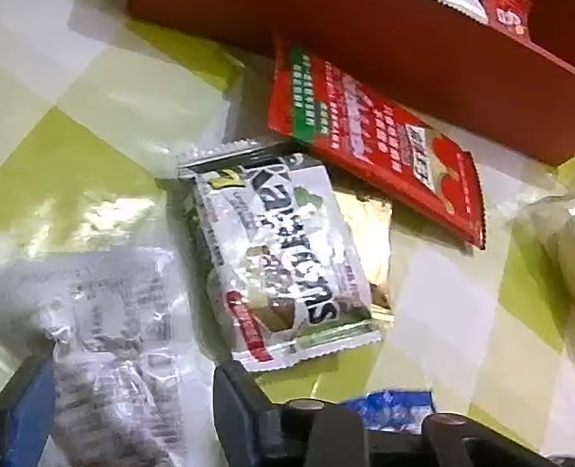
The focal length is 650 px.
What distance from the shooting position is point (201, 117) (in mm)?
273

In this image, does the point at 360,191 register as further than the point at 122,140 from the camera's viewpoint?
Yes

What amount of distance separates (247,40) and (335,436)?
0.760 ft

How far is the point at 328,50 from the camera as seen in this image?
0.30 metres

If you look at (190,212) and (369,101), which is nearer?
(190,212)

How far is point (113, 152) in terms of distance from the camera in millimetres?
244

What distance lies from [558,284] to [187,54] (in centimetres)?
24.1

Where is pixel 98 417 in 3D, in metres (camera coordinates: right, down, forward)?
(-0.042, 0.043, 0.142)

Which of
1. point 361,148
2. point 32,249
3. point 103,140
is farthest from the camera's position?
point 361,148

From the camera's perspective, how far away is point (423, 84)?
327 millimetres

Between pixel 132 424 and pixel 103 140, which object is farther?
pixel 103 140

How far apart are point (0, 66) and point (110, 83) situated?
4.6cm

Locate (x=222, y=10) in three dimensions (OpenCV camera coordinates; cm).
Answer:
(-2.6, -9.9, 27.6)

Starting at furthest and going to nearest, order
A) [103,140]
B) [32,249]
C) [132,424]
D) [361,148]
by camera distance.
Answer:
[361,148]
[103,140]
[32,249]
[132,424]

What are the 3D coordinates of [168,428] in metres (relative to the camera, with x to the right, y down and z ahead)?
(-0.027, 0.046, 0.146)

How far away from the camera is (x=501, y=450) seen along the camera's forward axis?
9.3cm

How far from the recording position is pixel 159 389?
14.6 centimetres

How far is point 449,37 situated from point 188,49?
0.408ft

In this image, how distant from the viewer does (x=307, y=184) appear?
256 mm

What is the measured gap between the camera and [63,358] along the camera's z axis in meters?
0.14

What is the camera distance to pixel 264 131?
0.29m

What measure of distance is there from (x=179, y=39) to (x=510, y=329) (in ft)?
0.71

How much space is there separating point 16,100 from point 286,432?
0.590 feet
